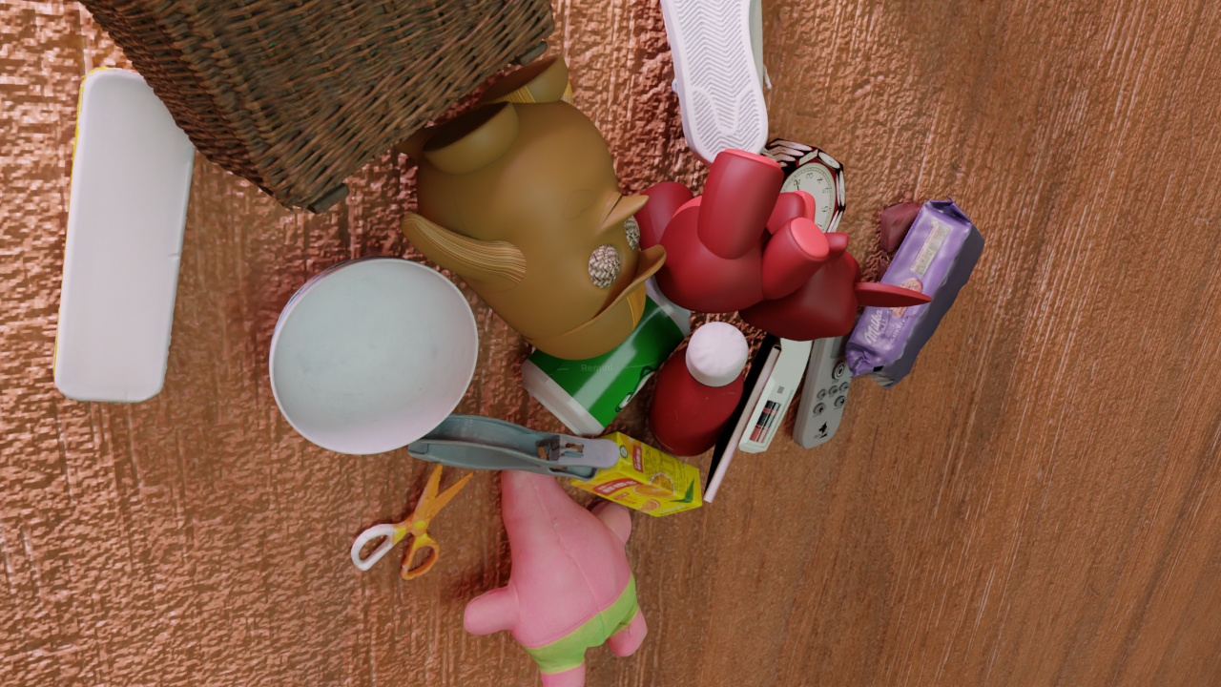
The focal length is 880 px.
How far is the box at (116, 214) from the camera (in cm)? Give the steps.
Edge pixels: (141, 75), (105, 401)
True span across the line of sight ≈ 20.3 cm
Apparent span = √((141 − 105)² + (401 − 75)²) = 328 px
Distance from the camera = focal length × true span ÷ apparent span = 880 × 20.3 ÷ 328 = 54.5 cm
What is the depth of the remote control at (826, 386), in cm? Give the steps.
Edge pixels: (839, 337), (810, 448)
True span across the line of sight ≈ 12.4 cm
Apparent span = √((839 − 810)² + (448 − 337)²) = 115 px
Distance from the camera = focal length × true span ÷ apparent span = 880 × 12.4 ÷ 115 = 94.9 cm
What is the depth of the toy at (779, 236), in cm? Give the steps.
Edge pixels: (644, 191), (928, 301)
True span across the line of sight ≈ 23.7 cm
Apparent span = √((928 − 644)² + (301 − 191)²) = 305 px
Distance from the camera = focal length × true span ÷ apparent span = 880 × 23.7 ÷ 305 = 68.4 cm
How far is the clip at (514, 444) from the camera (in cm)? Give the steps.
Edge pixels: (421, 437), (617, 461)
True span across the line of sight ≈ 15.5 cm
Apparent span = √((617 − 421)² + (461 − 437)²) = 197 px
Distance from the camera = focal length × true span ÷ apparent span = 880 × 15.5 ÷ 197 = 69.2 cm
